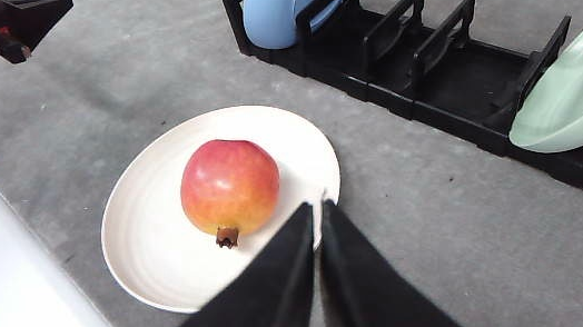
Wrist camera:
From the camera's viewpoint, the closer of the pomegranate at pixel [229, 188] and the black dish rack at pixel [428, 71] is the pomegranate.
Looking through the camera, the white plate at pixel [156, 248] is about 41.4 cm away.
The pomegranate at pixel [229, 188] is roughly 7.9 cm across.
